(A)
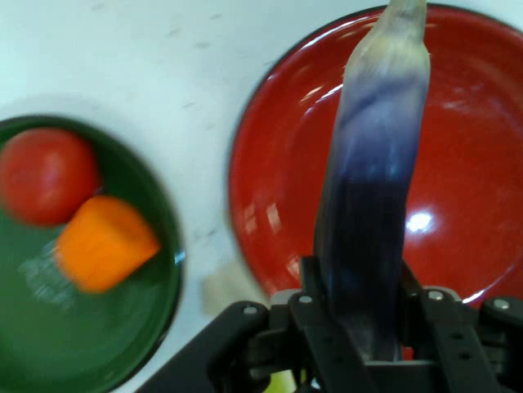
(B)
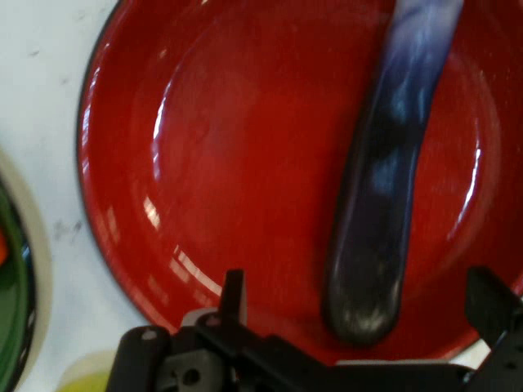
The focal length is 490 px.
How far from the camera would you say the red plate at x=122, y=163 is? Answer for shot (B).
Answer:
27.1 centimeters
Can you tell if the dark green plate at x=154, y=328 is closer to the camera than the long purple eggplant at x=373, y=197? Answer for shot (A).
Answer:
No
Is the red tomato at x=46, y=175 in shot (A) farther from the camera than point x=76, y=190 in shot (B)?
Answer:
Yes
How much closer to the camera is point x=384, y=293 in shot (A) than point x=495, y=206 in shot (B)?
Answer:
11.9 centimeters
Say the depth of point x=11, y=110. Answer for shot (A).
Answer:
40.7 centimeters
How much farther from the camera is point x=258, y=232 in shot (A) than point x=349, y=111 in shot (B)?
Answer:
8.0 centimeters
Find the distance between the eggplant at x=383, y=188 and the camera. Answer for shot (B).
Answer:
24.9 centimeters
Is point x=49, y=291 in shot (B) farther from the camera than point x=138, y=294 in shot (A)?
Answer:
No
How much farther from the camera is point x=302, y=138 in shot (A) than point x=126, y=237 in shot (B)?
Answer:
9.1 centimeters
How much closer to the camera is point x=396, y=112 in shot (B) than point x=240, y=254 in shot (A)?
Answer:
12.6 centimeters
